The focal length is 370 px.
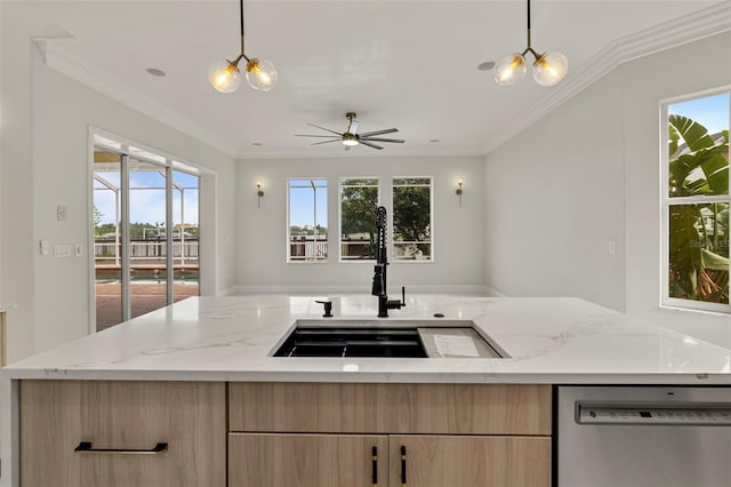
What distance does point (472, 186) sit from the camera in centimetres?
730

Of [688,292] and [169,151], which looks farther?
[169,151]

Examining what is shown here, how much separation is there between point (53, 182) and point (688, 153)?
5.43 meters

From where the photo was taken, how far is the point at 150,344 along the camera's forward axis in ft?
4.00

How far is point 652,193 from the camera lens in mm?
3184

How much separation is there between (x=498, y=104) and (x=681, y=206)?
8.02 feet

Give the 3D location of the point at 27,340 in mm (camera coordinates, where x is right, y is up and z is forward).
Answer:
(-2735, -782, 2996)

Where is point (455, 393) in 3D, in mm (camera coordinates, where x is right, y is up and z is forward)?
(240, -401, 988)

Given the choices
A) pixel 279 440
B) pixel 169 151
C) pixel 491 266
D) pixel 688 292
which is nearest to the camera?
pixel 279 440

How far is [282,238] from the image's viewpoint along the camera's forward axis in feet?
24.6

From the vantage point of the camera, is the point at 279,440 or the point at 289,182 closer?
the point at 279,440

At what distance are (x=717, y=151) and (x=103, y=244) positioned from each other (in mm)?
5811

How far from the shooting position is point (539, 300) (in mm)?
2027

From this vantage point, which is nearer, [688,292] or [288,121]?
[688,292]

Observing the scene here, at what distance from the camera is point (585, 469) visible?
97 centimetres

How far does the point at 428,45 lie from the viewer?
3240mm

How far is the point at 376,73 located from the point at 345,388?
11.6ft

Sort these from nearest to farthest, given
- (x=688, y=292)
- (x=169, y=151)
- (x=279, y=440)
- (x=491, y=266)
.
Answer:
1. (x=279, y=440)
2. (x=688, y=292)
3. (x=169, y=151)
4. (x=491, y=266)

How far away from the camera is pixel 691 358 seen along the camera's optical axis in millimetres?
1044

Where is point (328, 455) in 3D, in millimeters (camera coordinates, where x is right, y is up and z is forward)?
(-100, -570, 994)

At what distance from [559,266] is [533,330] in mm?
3504

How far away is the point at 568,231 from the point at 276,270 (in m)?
5.30

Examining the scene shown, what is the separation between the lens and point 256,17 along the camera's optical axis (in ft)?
9.13
